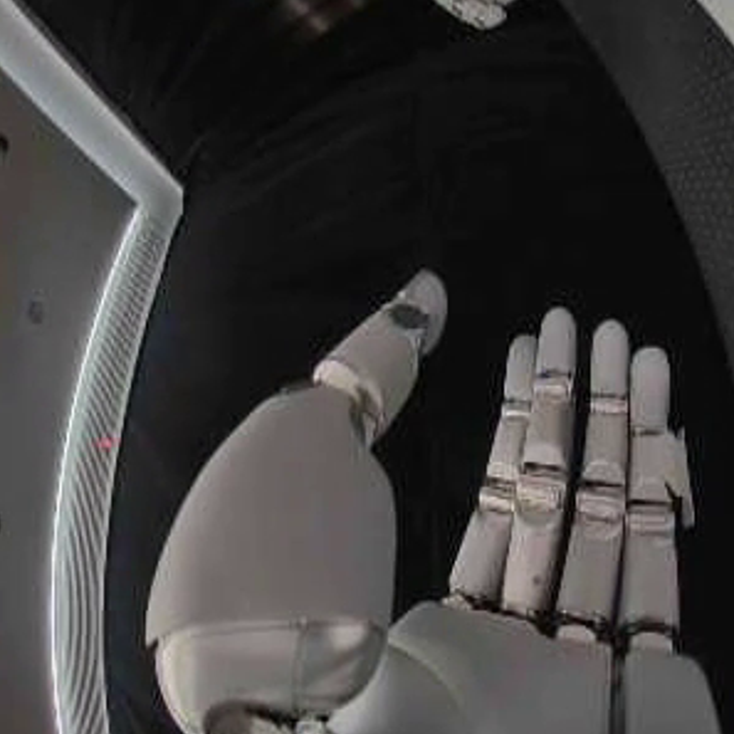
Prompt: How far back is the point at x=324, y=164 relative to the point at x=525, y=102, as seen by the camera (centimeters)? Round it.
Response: 34 cm

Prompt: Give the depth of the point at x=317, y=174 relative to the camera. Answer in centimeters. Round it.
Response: 114 cm

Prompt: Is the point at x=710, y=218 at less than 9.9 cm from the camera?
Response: no

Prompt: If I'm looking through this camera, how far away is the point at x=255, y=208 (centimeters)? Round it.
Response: 129 cm

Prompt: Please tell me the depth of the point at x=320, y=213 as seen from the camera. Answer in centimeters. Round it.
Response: 107 cm

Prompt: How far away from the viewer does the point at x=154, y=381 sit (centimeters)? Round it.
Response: 138 cm

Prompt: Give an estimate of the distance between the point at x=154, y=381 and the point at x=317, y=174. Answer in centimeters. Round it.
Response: 98 cm

